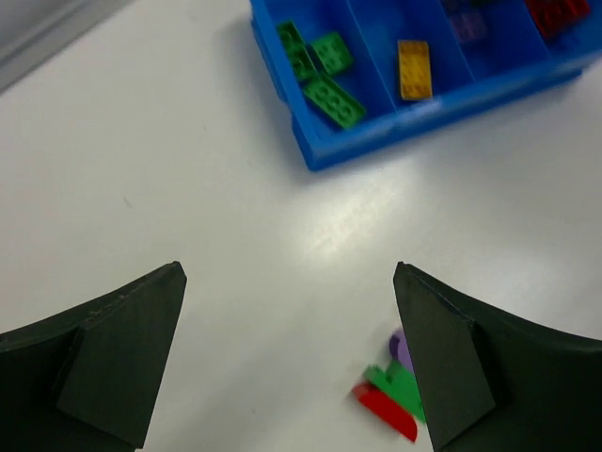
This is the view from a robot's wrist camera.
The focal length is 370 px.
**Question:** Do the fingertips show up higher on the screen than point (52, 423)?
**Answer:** Yes

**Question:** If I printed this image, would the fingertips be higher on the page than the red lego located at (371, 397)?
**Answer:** Yes

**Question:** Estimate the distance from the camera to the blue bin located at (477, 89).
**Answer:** Roughly 31.8 centimeters

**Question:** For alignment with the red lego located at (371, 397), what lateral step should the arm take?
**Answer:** Right: 6.6 centimeters

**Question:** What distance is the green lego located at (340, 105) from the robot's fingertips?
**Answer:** Roughly 28.1 centimeters

